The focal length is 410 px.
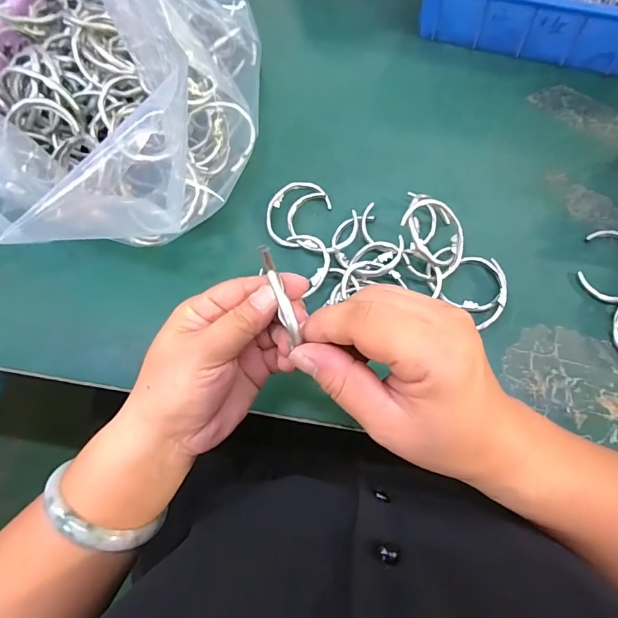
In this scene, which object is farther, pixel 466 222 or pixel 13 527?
pixel 466 222

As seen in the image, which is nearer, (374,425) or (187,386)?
(374,425)

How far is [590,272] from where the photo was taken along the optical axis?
1.096ft

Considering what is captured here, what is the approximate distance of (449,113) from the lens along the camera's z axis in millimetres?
395

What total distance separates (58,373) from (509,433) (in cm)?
34.7

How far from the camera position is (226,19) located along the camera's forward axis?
40.4cm

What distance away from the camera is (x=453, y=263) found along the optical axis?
1.121 ft

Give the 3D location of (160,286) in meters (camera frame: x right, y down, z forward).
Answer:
(-0.135, -0.024, 0.389)

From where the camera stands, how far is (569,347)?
12.64 inches

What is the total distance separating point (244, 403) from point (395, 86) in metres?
0.35

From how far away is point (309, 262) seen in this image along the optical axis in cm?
36.1

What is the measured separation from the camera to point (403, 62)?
1.375 feet

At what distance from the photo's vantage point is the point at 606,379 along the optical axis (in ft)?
1.03

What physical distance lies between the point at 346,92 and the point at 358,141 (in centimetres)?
6.3

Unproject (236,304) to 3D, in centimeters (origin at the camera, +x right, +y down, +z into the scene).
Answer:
(-4.3, -0.4, 25.1)

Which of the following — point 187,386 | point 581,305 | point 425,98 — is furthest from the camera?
point 425,98

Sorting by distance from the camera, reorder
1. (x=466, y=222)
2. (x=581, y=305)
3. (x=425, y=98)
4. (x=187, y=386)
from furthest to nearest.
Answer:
(x=425, y=98), (x=466, y=222), (x=581, y=305), (x=187, y=386)

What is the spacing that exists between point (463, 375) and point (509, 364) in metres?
0.19

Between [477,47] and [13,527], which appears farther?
[477,47]

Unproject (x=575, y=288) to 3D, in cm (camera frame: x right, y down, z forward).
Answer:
(22.7, -1.8, 33.2)

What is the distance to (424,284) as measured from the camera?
13.72 inches

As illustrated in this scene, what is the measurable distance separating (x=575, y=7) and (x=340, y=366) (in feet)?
1.37

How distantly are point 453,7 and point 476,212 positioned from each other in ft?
0.71
